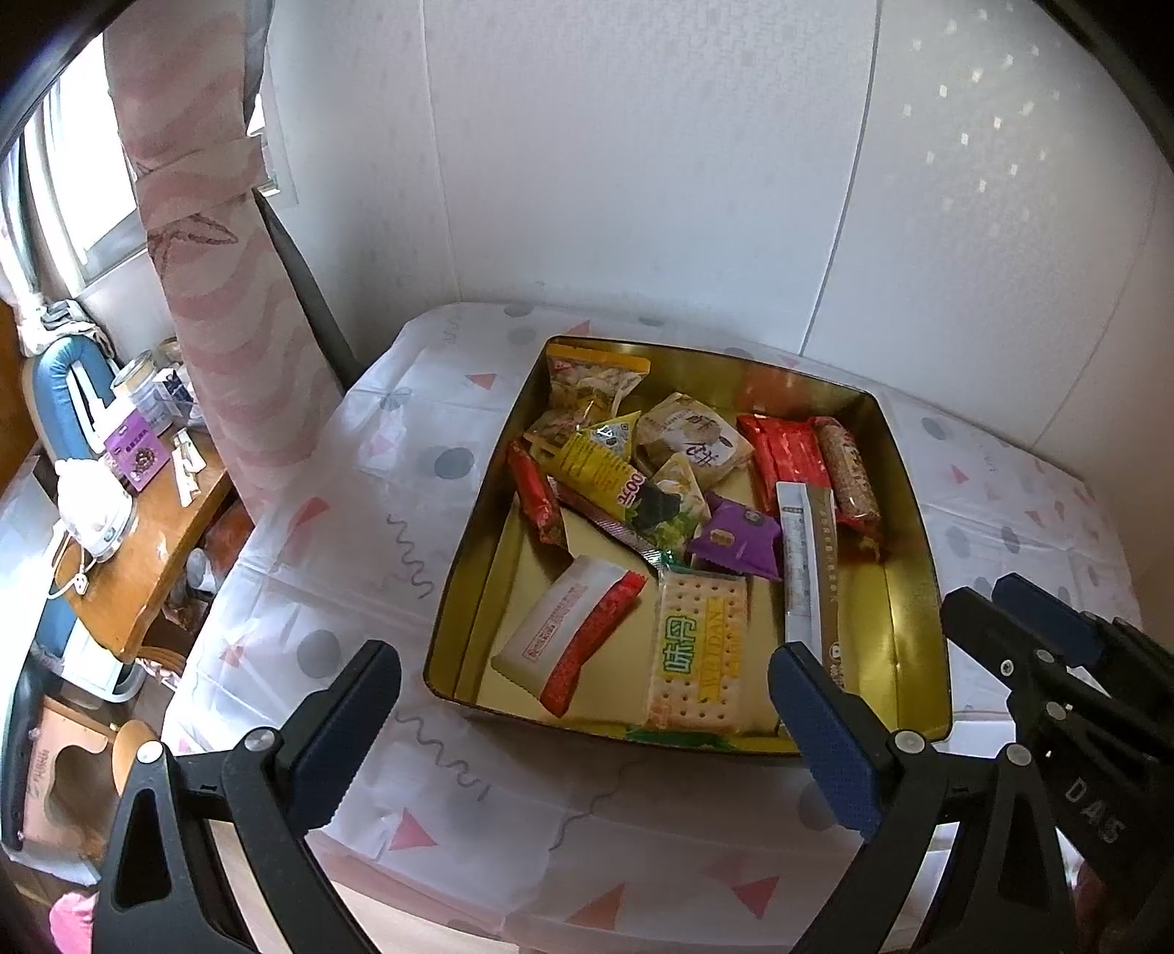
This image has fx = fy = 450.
To push the white-and-red pack near (573, 632) toward the red pack near (786, 456), which side of the white-and-red pack near (573, 632) does my hand go on, right or left, from the camera's view? Format: JSON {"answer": "left"}
From the camera's view, which way should the red pack near (786, 456) be slid if it is meant to get closer to the white-and-red pack near (573, 632) sideways: right or left? Format: JSON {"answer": "left"}
